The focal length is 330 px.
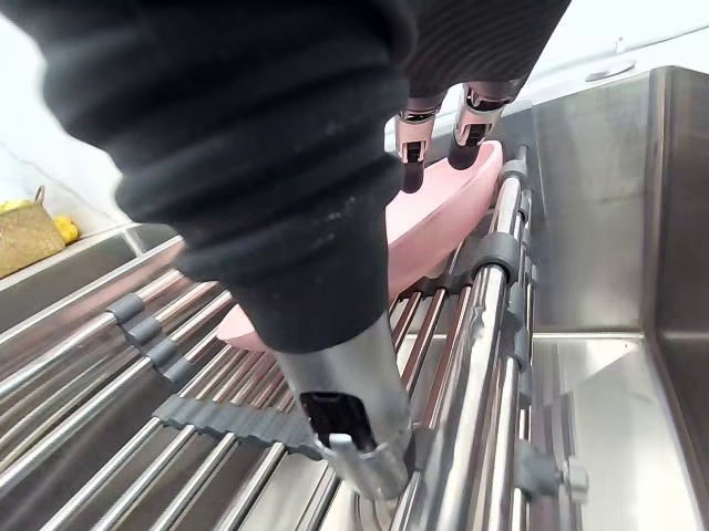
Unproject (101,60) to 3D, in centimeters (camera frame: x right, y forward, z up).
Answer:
(-2.7, 3.7, 2.4)

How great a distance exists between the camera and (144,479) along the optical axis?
0.497 ft

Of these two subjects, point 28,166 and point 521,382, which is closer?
point 521,382

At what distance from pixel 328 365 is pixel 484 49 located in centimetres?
9.0

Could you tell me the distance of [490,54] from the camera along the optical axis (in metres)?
0.09

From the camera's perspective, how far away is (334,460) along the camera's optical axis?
6.8 centimetres

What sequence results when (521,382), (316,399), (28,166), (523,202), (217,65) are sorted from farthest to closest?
1. (28,166)
2. (523,202)
3. (521,382)
4. (316,399)
5. (217,65)

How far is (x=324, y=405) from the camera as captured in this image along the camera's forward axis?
0.200 ft

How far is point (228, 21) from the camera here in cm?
3.6

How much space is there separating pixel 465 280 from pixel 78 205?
2.502 ft

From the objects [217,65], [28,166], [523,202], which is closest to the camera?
[217,65]

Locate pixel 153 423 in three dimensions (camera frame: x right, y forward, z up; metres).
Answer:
(-0.104, 0.180, -0.078)

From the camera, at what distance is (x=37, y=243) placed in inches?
21.06

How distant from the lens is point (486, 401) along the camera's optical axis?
81mm

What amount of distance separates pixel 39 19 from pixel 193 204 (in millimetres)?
25

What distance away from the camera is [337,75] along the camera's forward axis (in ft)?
0.14

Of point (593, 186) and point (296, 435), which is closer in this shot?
point (296, 435)

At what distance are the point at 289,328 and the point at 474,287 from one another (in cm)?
9.3

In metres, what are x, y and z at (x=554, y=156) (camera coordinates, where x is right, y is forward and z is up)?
(0.142, 0.229, 0.084)

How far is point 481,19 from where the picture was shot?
0.07 meters

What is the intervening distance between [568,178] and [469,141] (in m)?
0.11

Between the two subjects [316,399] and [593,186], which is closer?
[316,399]

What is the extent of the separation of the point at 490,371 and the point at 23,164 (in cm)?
90.9
